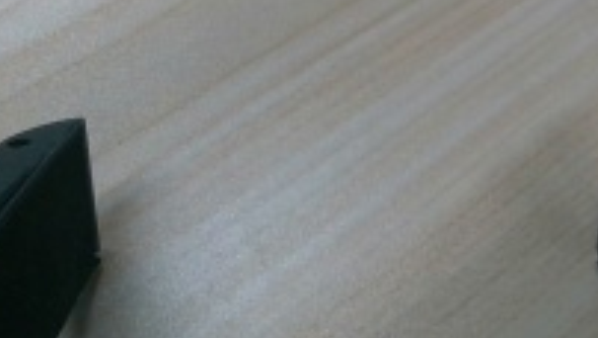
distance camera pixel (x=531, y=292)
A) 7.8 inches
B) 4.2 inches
B)
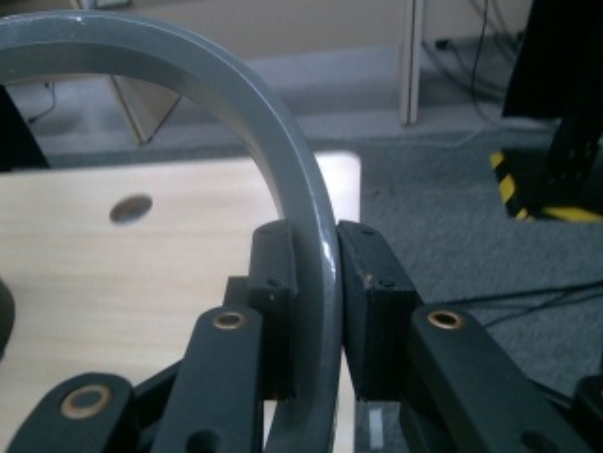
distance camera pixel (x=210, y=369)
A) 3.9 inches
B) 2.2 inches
B)
